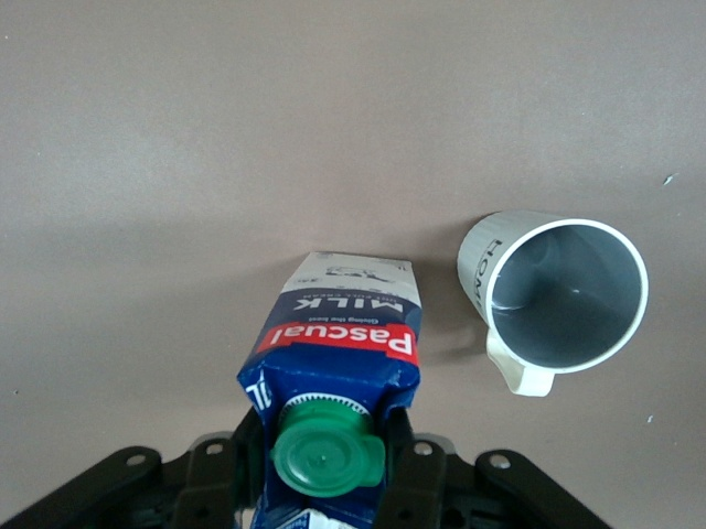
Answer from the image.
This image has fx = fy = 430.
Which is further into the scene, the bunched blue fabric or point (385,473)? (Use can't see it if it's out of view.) can't see it
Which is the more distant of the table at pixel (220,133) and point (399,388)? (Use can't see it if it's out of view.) the table at pixel (220,133)
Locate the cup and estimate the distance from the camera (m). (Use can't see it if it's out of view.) (556,293), 0.30 m
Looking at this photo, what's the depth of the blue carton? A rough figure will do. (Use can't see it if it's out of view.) around 0.14 m
